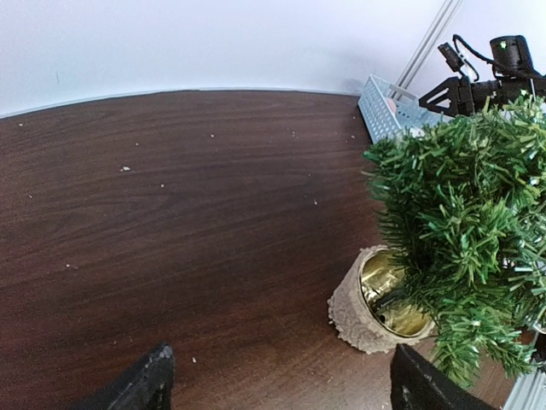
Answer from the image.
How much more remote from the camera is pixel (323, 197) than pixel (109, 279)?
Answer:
Roughly 16.5 centimeters.
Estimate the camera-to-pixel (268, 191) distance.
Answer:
That's 37.2 centimeters.
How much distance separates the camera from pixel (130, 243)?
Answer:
I'd say 26.5 centimeters.
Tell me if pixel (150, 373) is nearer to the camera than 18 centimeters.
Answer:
Yes
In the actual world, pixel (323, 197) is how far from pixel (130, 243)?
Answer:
It's about 25.8 centimeters.
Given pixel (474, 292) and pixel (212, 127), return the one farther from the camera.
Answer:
Pixel (212, 127).
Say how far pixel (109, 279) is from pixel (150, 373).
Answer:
Roughly 20.2 centimeters in a straight line.
